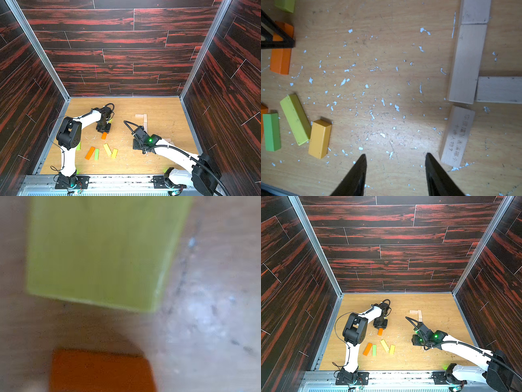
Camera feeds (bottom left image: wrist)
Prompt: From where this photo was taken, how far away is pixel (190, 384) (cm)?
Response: 9.2 cm

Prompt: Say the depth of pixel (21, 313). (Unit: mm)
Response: 70 mm

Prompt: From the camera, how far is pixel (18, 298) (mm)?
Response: 67 mm

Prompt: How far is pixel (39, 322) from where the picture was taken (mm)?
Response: 72 mm

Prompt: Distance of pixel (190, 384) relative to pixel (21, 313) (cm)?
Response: 5.7 cm

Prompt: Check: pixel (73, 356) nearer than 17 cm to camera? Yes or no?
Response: yes

